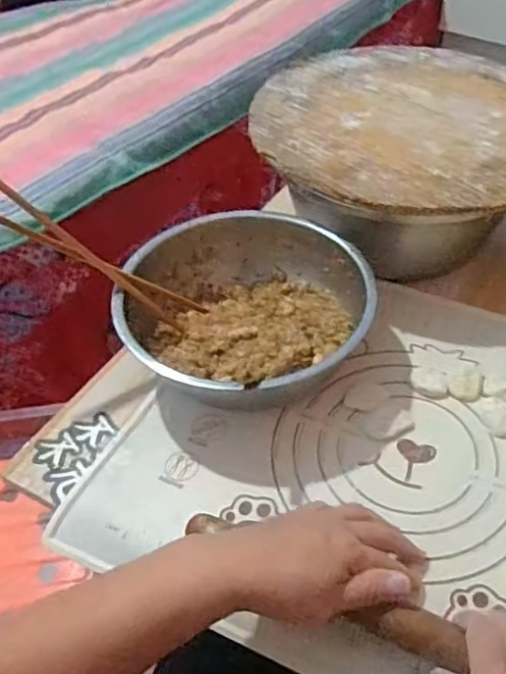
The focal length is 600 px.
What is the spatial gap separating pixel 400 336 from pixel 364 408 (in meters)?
0.105

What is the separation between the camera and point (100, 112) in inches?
41.45

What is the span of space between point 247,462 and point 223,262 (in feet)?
0.713

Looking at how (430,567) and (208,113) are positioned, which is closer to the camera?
(430,567)

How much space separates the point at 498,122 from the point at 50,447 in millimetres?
556

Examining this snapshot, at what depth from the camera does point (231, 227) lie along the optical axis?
2.094ft

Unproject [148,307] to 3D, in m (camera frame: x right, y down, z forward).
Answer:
(-0.095, -0.026, 0.578)

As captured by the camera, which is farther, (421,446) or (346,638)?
(421,446)

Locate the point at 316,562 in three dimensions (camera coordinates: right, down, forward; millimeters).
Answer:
(39, 139, 360)

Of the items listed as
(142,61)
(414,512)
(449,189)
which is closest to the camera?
(414,512)

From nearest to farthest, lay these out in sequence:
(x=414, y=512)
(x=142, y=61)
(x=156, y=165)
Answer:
(x=414, y=512) < (x=156, y=165) < (x=142, y=61)

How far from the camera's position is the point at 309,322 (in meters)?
0.601

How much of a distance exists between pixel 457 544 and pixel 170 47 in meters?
1.059

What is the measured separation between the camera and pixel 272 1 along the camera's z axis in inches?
53.34

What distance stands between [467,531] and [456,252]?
0.313m

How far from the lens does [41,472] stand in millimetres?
526

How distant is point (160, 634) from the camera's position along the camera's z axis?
33.4 cm

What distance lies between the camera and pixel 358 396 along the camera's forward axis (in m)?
0.546

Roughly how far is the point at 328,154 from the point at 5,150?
582 mm

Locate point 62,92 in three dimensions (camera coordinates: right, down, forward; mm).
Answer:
(-315, -408, 1077)

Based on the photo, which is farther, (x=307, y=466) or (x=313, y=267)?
(x=313, y=267)

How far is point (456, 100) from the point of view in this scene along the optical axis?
2.214 ft

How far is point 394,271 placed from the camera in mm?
656
